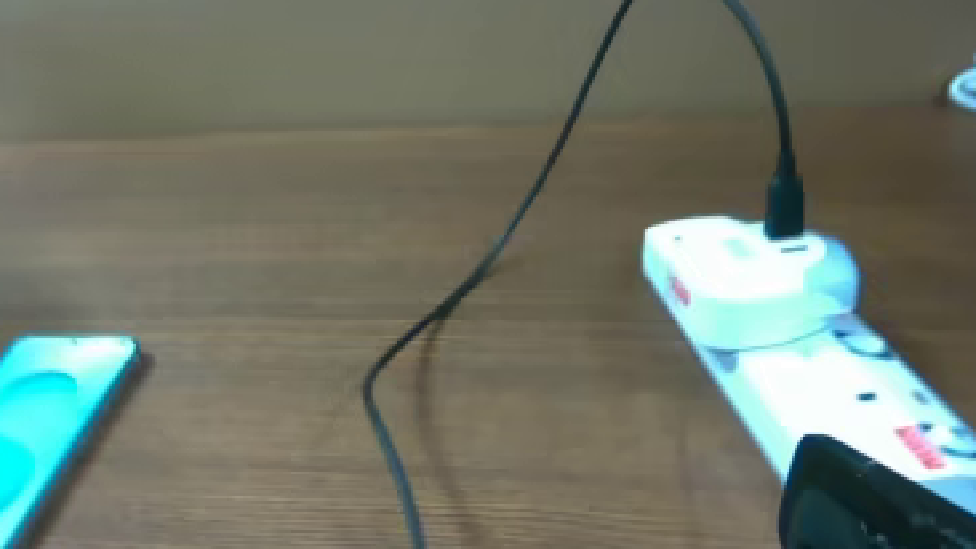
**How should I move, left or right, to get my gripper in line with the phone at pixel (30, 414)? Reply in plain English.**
To grasp the phone at pixel (30, 414), the jaws have to slide left.

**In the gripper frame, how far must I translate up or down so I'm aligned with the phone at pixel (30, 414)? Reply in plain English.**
In the gripper frame, the vertical correction needed to align with the phone at pixel (30, 414) is 18.8 centimeters down.

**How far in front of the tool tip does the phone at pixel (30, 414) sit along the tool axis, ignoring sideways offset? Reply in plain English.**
For the fingertips to be even with the phone at pixel (30, 414), the arm must advance 22.3 centimeters.

